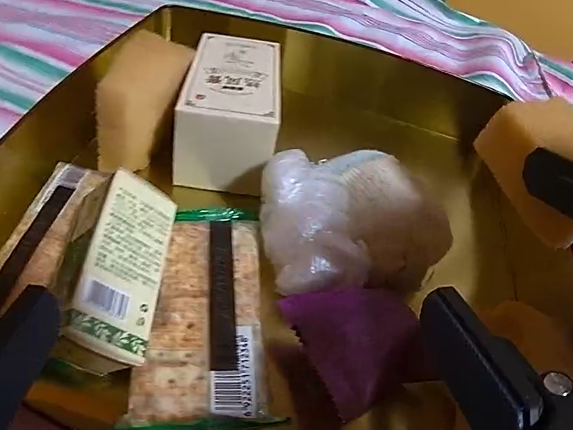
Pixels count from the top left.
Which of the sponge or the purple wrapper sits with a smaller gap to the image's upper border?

the sponge

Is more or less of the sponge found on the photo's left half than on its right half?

more

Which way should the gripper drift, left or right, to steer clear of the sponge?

right

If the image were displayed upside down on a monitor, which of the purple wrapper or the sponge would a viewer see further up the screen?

the purple wrapper

